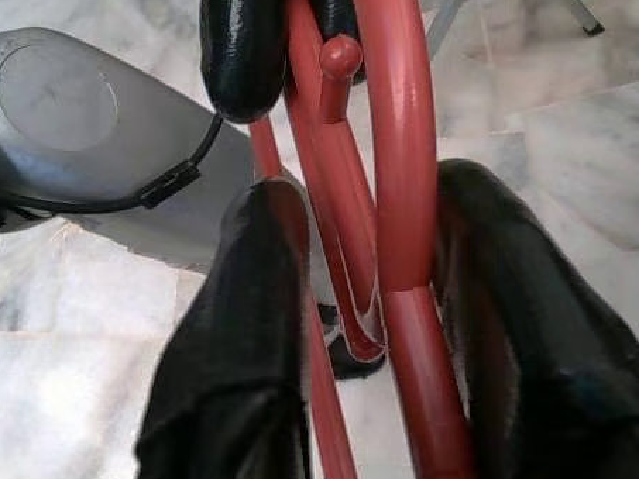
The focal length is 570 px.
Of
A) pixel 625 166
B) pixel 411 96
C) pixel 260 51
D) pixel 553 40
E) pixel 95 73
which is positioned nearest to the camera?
pixel 411 96

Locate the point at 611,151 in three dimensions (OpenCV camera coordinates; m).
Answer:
(0.485, -0.146, 0.948)

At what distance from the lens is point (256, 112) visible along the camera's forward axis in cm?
12.4

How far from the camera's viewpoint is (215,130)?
0.291m

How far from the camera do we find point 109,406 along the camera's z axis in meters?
0.935

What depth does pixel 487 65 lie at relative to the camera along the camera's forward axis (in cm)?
113.3

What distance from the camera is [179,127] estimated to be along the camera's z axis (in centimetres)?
28.2

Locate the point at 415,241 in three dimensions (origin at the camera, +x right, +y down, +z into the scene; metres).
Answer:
(0.012, 0.000, 0.074)

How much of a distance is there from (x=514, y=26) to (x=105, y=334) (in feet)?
3.283

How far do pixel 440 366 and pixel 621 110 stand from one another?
1070mm

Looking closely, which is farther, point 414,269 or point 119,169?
point 119,169

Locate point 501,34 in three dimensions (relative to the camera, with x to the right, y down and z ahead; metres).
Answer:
(0.371, -0.418, 1.172)

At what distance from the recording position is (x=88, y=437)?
91.8 cm

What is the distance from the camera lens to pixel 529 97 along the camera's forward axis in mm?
1054

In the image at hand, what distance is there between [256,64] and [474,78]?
3.581ft

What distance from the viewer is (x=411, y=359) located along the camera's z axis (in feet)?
0.242

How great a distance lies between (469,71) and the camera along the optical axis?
113.6 centimetres

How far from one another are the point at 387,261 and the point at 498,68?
114.8cm

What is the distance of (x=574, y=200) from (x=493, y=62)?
14.40 inches

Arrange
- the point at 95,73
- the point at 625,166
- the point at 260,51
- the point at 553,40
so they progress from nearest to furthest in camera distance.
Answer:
1. the point at 260,51
2. the point at 95,73
3. the point at 625,166
4. the point at 553,40

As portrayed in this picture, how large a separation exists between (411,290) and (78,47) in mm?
232

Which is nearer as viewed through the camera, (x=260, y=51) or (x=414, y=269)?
(x=414, y=269)
